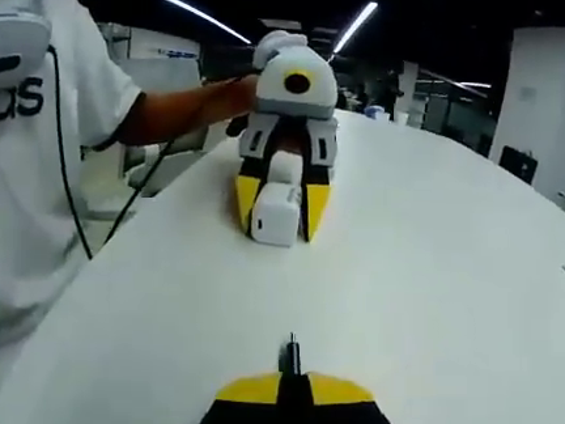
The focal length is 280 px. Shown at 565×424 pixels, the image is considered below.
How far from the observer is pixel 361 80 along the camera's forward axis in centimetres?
579.0

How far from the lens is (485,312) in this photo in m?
0.167

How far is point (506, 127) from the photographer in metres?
2.358

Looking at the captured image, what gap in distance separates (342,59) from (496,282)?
21.996 feet

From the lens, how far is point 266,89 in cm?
23.6

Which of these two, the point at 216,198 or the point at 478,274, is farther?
the point at 216,198

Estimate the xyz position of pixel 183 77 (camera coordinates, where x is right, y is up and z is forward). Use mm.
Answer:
(-487, 686, 1208)

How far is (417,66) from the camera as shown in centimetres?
520.8

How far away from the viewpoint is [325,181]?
9.42 inches

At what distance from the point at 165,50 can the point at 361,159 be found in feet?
20.163

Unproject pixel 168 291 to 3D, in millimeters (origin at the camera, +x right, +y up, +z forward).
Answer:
(-73, -48, 160)

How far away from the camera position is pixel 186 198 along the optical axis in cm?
28.5

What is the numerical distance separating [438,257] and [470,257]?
0.048 meters

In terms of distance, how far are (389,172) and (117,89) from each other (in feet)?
1.566

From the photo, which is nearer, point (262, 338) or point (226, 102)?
point (262, 338)

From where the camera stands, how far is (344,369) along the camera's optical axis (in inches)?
4.82

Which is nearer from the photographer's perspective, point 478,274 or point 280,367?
point 280,367

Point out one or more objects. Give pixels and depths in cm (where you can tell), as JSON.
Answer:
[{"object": "white charger adapter", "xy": [277, 211], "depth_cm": 20.9}, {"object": "white table", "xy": [475, 291], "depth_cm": 19.1}, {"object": "Type-C cable plug", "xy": [288, 355]}]
